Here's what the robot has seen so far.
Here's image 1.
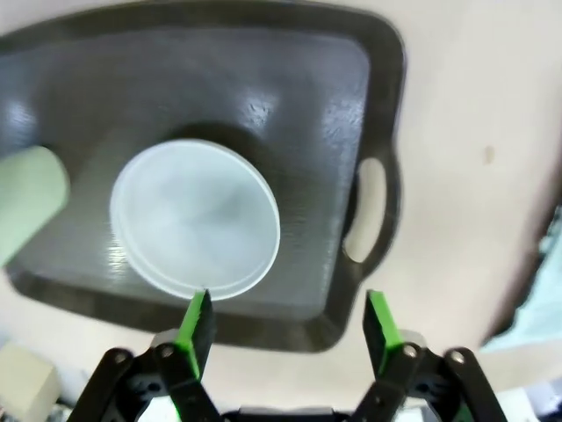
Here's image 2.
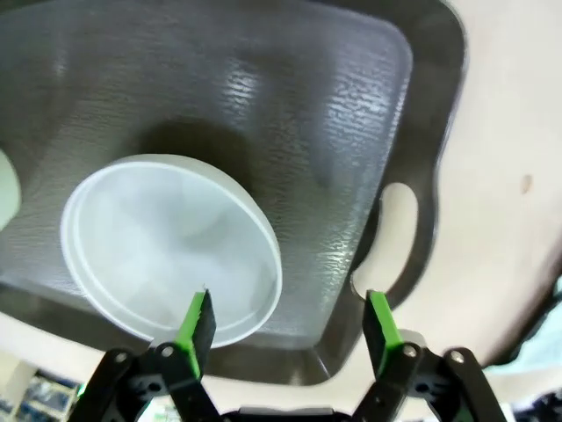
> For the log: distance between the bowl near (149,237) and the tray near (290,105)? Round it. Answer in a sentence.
The real-world distance between the bowl near (149,237) and the tray near (290,105) is approximately 11 cm.
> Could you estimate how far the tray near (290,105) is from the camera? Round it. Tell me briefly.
The tray near (290,105) is at a depth of 16 cm.
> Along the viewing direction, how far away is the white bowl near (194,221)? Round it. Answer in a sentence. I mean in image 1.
Measured from the camera, the white bowl near (194,221) is 25 cm away.
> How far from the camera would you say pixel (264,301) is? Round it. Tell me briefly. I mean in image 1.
The distance between the lens and pixel (264,301) is 29 cm.
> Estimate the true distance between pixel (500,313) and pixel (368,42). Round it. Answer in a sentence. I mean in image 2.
The real-world distance between pixel (500,313) and pixel (368,42) is approximately 27 cm.
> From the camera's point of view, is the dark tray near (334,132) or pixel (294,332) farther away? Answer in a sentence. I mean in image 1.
Given pixel (294,332) and the dark tray near (334,132), the farther one from the lens is pixel (294,332).
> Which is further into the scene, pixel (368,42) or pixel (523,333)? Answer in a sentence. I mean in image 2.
Ranking pixel (368,42) and pixel (523,333) by depth, the farther comes out as pixel (523,333).
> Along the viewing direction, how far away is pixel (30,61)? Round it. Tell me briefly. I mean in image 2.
The camera is separated from pixel (30,61) by 13 cm.
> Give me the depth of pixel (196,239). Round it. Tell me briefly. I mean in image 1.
The camera is separated from pixel (196,239) by 25 cm.
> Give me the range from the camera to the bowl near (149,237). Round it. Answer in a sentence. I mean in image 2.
Seen from the camera, the bowl near (149,237) lies at a depth of 18 cm.
